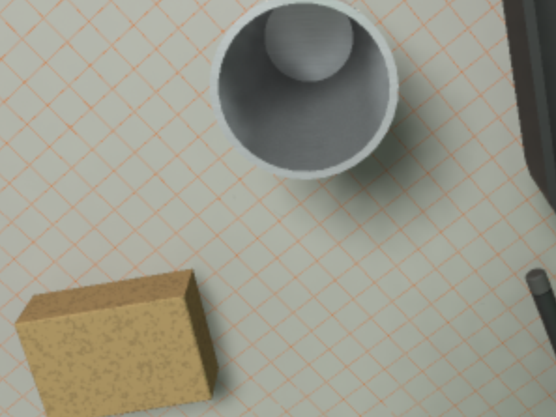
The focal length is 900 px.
<question>depth from camera for the cup @ (x=304, y=85)
Use metres. Leave out the unit.</question>
<answer>0.414</answer>
<question>Depth estimate for the box @ (x=118, y=346), please. Use metres. Leave out the unit.</question>
<answer>0.441</answer>
<question>What is the direct line distance between the box @ (x=118, y=346) and pixel (x=311, y=159)? Use metres. Leave out the unit.</question>
<answer>0.163</answer>
